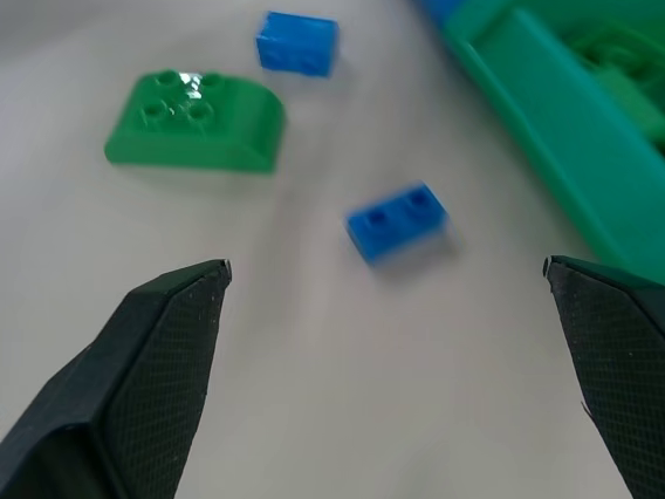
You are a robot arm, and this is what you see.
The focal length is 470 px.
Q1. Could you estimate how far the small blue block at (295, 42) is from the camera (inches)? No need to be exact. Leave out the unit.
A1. 7

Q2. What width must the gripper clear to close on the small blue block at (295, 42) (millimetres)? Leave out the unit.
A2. 32

